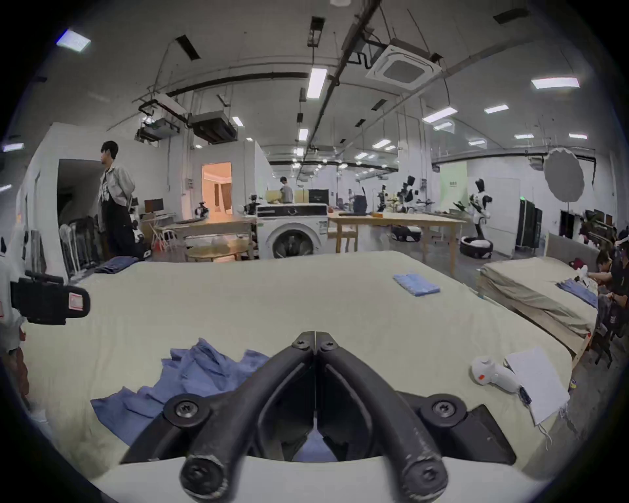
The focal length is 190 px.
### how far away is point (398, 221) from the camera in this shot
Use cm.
162.0 cm

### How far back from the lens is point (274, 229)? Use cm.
149.0 cm

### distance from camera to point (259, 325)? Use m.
0.461 m

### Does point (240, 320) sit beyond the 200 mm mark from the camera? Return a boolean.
True

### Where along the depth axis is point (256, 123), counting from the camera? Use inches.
286.3 in

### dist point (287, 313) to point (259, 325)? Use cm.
9.0 cm

